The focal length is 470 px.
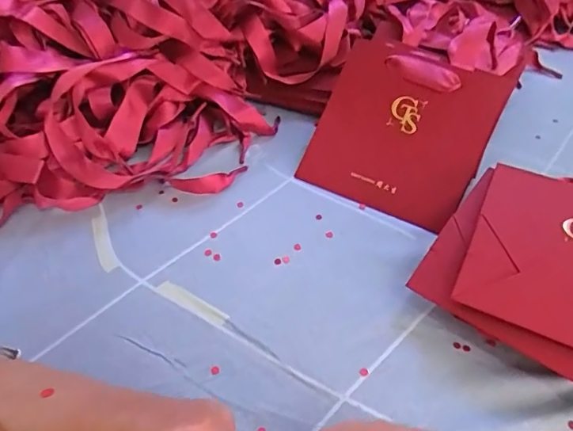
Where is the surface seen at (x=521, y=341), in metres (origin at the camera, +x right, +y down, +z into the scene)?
(0.147, 0.078, 0.296)

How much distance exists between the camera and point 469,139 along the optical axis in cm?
40.1

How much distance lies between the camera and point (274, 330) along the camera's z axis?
32.9cm

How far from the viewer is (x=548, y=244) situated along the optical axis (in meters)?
0.32

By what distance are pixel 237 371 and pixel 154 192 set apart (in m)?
0.18

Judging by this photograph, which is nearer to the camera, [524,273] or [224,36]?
[524,273]

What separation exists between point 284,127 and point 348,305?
0.21m

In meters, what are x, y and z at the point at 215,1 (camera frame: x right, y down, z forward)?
(-0.065, -0.198, 0.438)

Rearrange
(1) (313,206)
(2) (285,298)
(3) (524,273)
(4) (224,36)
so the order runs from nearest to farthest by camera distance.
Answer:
1. (3) (524,273)
2. (2) (285,298)
3. (1) (313,206)
4. (4) (224,36)

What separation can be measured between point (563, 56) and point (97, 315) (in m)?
0.62

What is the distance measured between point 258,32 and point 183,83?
3.55 inches

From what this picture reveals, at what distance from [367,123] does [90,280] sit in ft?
0.87

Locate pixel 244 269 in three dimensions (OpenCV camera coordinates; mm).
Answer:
(-32, 41, 363)

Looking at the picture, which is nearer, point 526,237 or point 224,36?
point 526,237

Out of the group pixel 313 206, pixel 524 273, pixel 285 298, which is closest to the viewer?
pixel 524 273

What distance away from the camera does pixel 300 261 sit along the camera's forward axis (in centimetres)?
36.9

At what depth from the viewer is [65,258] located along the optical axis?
0.36 metres

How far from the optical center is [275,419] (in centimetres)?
29.0

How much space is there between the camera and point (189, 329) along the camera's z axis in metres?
0.32

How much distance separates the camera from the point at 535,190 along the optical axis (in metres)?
0.36

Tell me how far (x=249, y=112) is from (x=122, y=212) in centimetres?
15.3

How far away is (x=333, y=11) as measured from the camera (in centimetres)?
49.1

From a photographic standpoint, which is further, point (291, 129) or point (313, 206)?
point (291, 129)
